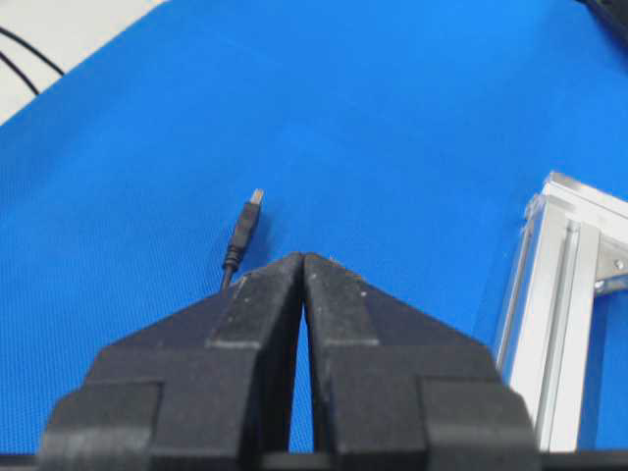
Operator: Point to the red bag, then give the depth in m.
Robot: can't see any red bag
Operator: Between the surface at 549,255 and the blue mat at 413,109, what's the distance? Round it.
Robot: 0.12m
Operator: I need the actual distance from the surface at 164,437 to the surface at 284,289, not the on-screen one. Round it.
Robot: 0.05m
